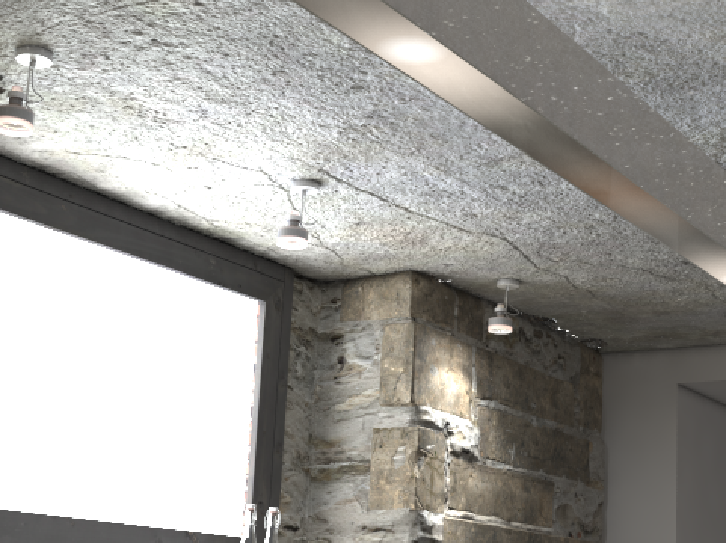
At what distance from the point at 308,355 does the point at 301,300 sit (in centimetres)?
17

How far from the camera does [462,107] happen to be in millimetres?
1407

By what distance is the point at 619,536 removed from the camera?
4.94 meters

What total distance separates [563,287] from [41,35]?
211 centimetres

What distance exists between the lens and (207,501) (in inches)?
148

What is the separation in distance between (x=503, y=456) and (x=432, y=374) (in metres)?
0.50

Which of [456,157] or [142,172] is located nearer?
[456,157]

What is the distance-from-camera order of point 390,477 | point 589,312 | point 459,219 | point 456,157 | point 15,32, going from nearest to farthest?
point 15,32 → point 456,157 → point 459,219 → point 390,477 → point 589,312

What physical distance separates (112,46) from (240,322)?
58.4 inches

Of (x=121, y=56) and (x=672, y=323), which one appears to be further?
(x=672, y=323)

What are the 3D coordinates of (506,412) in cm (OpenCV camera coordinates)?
(48, 47, 444)

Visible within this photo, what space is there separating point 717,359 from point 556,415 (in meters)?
0.67

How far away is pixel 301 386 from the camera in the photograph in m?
4.14

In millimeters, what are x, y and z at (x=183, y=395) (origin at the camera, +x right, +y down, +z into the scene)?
(-499, 348, 3728)

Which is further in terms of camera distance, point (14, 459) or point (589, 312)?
point (589, 312)

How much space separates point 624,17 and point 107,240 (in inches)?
65.1

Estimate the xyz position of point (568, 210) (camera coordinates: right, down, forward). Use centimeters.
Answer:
(53, -16, 343)

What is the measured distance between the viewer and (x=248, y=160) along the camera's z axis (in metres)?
3.20

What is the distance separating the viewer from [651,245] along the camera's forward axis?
12.1 feet

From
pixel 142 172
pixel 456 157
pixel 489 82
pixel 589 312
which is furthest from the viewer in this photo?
pixel 589 312

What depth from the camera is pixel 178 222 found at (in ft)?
12.3

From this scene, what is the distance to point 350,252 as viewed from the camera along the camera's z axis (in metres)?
3.94

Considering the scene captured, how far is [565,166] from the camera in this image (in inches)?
61.6
